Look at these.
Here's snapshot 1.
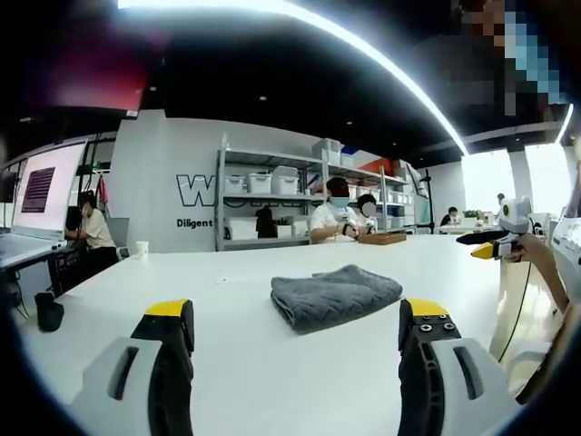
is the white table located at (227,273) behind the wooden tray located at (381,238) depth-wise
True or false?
false

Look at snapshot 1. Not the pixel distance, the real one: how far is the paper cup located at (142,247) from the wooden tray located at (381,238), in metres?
about 1.41 m

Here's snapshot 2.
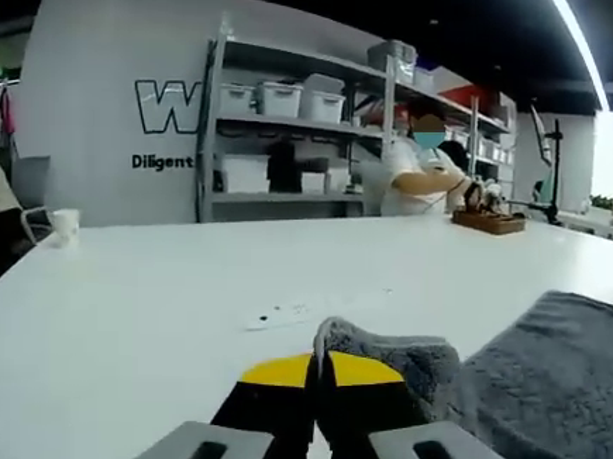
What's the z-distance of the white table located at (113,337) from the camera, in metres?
about 0.28 m

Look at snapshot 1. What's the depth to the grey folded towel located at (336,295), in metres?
about 0.32 m

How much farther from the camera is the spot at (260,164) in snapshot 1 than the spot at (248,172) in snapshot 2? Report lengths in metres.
0.64 m

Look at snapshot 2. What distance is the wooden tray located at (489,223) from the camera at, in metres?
about 1.05 m

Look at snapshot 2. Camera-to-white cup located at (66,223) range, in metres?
about 0.53 m

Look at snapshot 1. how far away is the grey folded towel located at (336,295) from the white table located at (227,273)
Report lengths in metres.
about 0.41 m

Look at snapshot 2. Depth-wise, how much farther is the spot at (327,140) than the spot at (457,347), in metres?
about 2.62 m

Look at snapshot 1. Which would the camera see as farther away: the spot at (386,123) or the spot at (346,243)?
the spot at (386,123)

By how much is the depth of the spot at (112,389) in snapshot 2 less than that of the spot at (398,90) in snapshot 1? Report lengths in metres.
1.94 m

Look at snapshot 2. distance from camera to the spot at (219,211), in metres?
about 2.53 m

